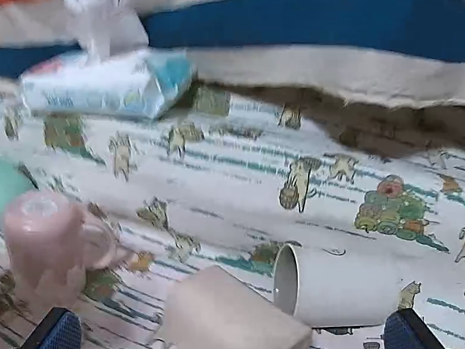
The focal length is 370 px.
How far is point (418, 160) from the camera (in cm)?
37.6
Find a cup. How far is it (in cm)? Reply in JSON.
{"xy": [328, 287], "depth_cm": 30.8}
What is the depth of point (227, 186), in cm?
37.5
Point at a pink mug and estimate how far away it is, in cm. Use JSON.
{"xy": [52, 236], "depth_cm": 30.0}
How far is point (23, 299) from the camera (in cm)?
32.4
